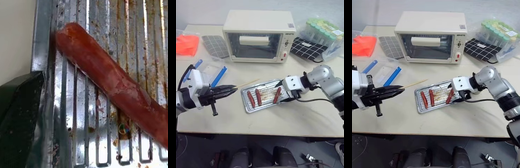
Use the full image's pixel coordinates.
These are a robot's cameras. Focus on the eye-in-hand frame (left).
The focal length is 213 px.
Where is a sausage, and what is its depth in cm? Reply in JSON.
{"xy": [120, 87], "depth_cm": 11.7}
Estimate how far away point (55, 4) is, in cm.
12.7
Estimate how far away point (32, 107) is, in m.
0.084
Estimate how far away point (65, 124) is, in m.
0.117
